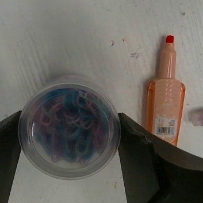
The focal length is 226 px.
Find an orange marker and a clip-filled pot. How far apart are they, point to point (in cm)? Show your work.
Orange marker: pixel (164, 98), depth ~ 16.4 cm
Clip-filled pot: pixel (69, 123), depth ~ 13.6 cm
Gap across the image ~ 7.0 cm
Depth gap = 16.4 - 13.6 = 2.8 cm
Total distance = sqrt(gap across the image**2 + depth gap**2) = sqrt(7.0**2 + 2.8**2) = 7.5 cm
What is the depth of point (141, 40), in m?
0.17
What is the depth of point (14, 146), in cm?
13.0
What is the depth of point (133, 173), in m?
0.11
